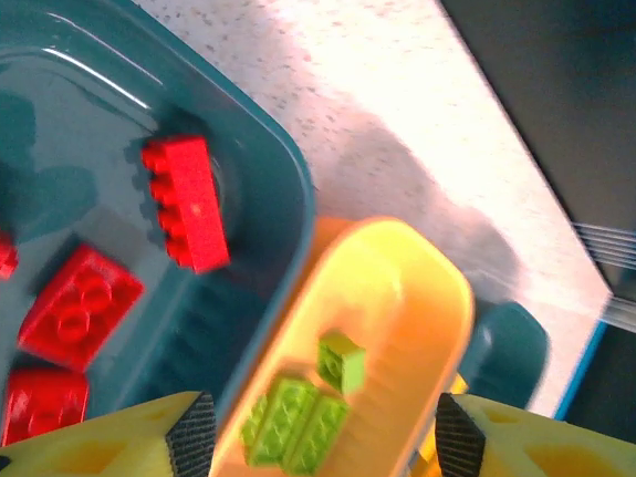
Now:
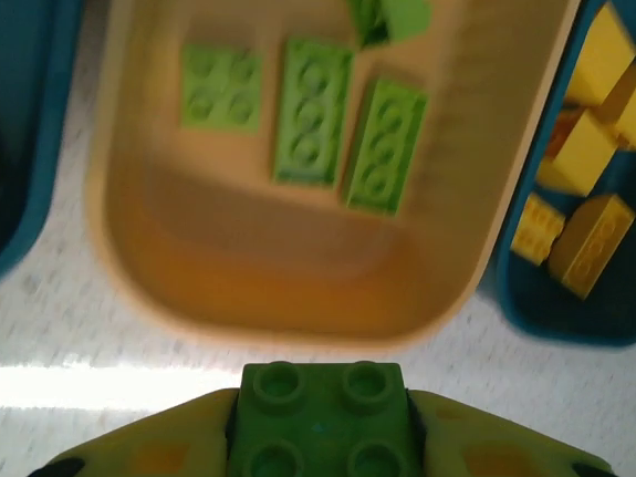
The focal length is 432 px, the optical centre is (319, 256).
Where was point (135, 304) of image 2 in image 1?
out of view
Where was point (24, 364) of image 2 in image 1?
out of view
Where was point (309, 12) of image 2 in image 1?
[296, 357]
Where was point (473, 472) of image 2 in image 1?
on the gripper
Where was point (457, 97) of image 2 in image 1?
[367, 407]
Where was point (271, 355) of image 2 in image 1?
out of view
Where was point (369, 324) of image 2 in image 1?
out of view
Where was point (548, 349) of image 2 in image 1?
out of view
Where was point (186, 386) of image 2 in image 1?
out of view
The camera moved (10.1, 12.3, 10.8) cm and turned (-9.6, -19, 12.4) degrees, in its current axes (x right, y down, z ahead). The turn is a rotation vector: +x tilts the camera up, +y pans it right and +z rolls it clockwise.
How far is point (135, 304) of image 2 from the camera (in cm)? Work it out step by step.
In image 1: out of view, so can't triangulate
Estimated depth: about 14.2 cm
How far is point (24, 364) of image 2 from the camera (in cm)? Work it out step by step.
In image 1: out of view, so can't triangulate
Estimated depth: about 19.5 cm
